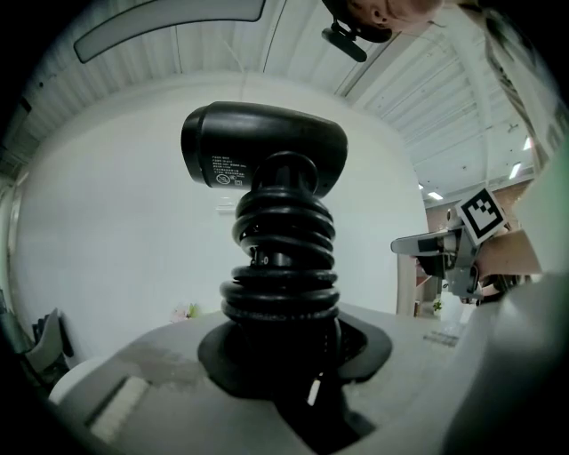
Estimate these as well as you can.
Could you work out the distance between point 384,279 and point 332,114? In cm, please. Approx. 126.6 cm
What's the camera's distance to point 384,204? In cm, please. Approx. 82.5 cm
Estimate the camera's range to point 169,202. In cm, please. Approx. 45.5 cm
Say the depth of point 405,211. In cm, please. Approx. 92.1 cm
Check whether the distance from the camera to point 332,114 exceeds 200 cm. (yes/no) No
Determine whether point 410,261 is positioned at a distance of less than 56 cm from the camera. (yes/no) No
